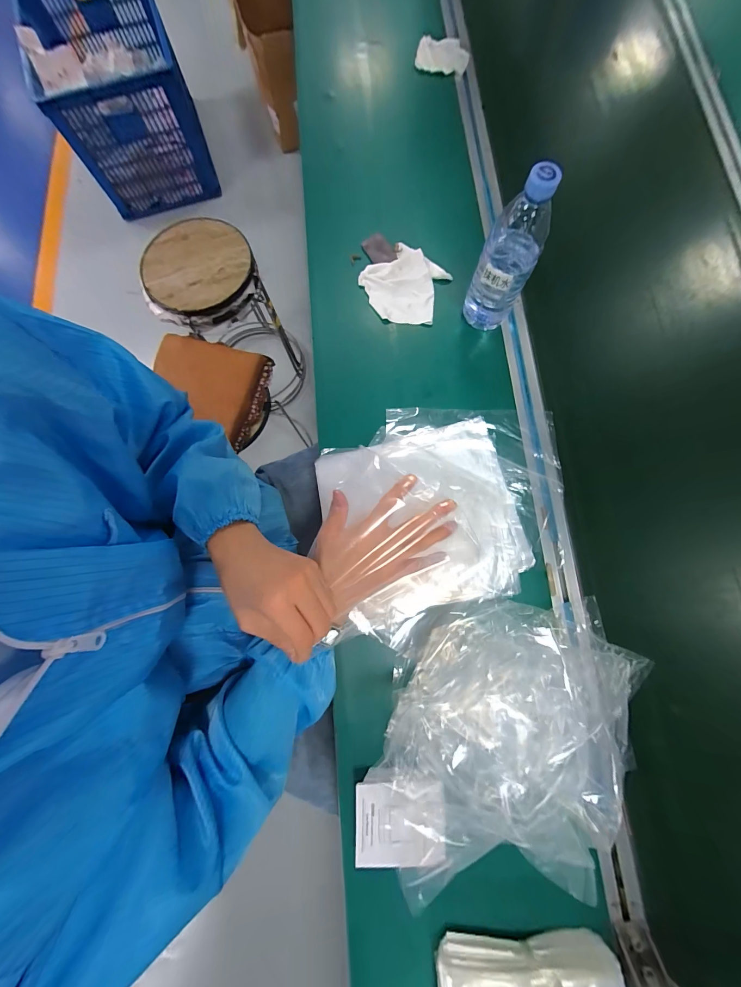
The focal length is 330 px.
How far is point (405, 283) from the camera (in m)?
0.51
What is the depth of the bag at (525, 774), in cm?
37.2
